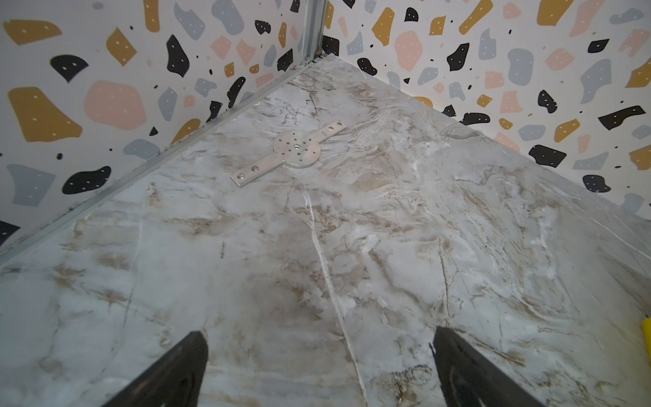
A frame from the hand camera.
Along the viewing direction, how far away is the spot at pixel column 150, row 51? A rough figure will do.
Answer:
0.27 meters
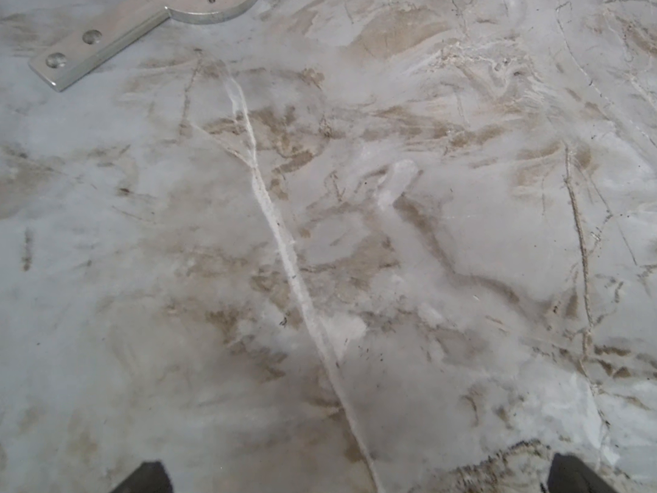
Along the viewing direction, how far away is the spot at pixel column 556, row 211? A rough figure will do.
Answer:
0.20 meters
